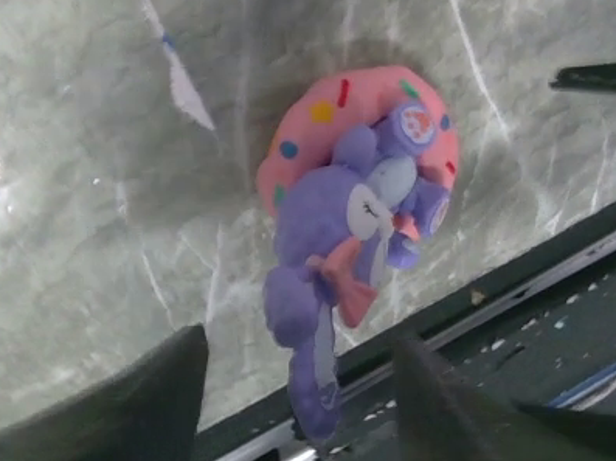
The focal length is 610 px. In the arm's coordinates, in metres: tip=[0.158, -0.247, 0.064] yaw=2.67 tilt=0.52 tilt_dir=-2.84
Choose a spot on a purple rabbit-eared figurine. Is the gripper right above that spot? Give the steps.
Purple rabbit-eared figurine: at (335, 242)
Where the gripper would land: (298, 341)
Error right in the image: about 0.012 m
Error up in the image: about 0.023 m
Image right, in the arm's axes = (cos(yaw), sin(yaw)) = (cos(2.67), sin(2.67)) = (-0.891, 0.454)
Image up, in the arm's axes = (-sin(yaw), cos(yaw)) = (-0.454, -0.891)
Move = error right * image right + error up * image up = 0.012 * (-0.891, 0.454) + 0.023 * (-0.454, -0.891) = (-0.021, -0.015) m
Goal = tip + move = (0.158, -0.247) + (-0.021, -0.015) = (0.137, -0.262) m
Length of the move = sqrt((-0.021)^2 + (-0.015)^2) = 0.026 m
Lined up (within 0.02 m)? 0.026 >= 0.02, so no
